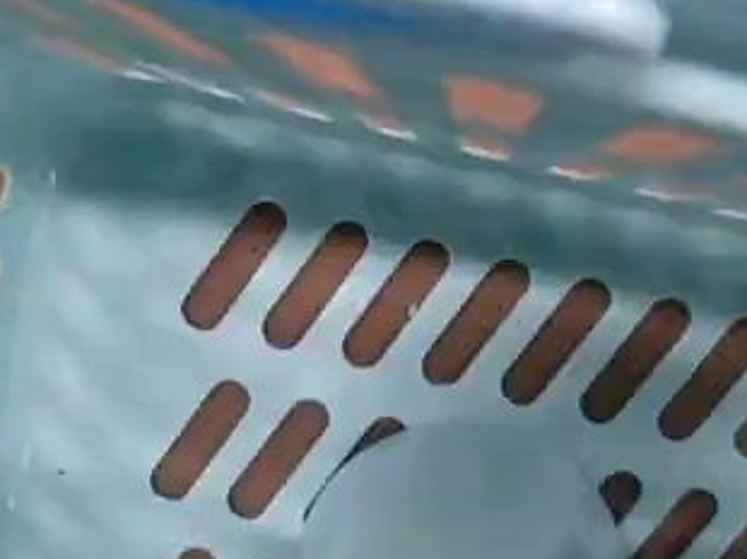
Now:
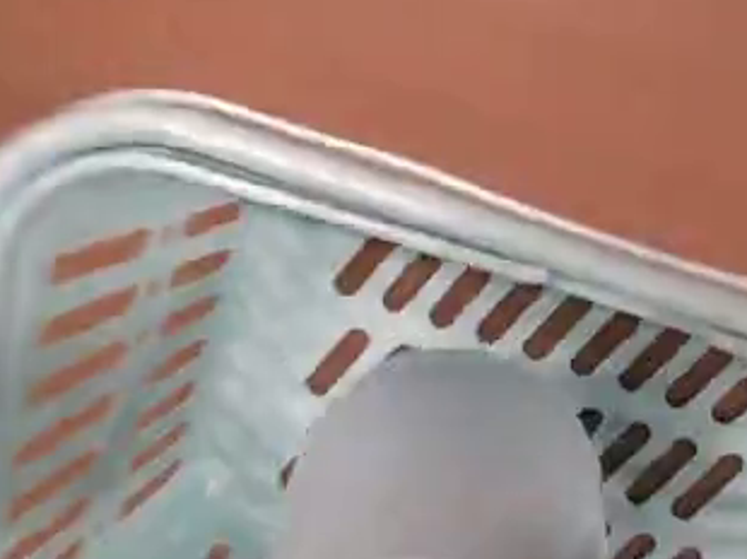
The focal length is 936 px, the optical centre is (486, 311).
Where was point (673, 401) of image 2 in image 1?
out of view
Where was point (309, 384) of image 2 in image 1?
[156, 482]
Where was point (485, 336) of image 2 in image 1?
[439, 371]
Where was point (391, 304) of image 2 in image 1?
[280, 335]
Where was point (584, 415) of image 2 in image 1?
[609, 486]
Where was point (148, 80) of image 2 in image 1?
out of view
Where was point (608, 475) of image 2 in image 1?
out of view
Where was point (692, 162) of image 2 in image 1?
out of view
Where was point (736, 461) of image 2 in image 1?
out of view
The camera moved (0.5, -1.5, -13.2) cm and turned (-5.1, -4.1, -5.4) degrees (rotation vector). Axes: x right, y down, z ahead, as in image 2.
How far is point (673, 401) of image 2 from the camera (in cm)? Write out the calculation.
Same point in image 1: out of view, so can't triangulate
Depth: about 34.0 cm
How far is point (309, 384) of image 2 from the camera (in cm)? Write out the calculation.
Same point in image 1: (156, 482)
Lens distortion: small
Corrected for the turn = (156, 482) rotated by (5.1, 4.1, 5.4) degrees = (222, 367)
Shift in x = 222 - 309 = -87 px
Pixels from centre = 222 - 486 = -264 px
Depth = (focal length * move right - pixels from centre * move ahead) / shift = (936 * 0.5 - (-264) * (-13.2)) / (-87) = (468 - 3484.8) / (-87) = -3016.8 / (-87) = 34.7 cm
